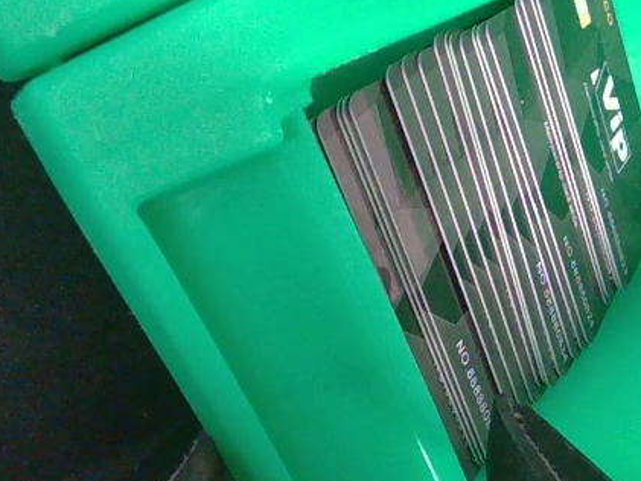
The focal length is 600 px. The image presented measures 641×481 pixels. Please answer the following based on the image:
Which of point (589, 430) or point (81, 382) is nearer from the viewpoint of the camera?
point (81, 382)

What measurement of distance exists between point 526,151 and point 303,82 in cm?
9.1

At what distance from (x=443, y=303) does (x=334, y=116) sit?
4.4 centimetres

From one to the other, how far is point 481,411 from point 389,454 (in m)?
0.06

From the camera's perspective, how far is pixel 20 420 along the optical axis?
9.3 centimetres

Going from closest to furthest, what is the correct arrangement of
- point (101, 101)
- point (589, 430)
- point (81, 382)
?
point (101, 101)
point (81, 382)
point (589, 430)

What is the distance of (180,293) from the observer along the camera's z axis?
0.07 metres

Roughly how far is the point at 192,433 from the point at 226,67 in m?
0.05

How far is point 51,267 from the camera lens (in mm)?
96

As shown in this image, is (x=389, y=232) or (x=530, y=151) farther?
(x=530, y=151)

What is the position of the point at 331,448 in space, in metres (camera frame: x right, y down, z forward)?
(0.001, 0.026, 0.074)

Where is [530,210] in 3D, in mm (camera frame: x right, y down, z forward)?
(50, -7, 139)

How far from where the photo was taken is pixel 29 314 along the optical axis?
0.09 m

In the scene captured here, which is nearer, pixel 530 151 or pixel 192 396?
pixel 192 396

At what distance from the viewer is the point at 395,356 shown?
71mm

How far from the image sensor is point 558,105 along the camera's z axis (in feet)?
0.48

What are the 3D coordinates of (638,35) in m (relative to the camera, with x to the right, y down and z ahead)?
(0.096, -0.062, 0.172)

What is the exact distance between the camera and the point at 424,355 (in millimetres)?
116

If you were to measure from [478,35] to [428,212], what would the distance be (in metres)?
0.04

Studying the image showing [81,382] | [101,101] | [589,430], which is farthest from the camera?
[589,430]

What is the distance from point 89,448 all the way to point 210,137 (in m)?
0.06

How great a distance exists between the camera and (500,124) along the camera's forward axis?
0.13m

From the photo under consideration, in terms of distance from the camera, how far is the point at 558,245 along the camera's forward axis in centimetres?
14.7
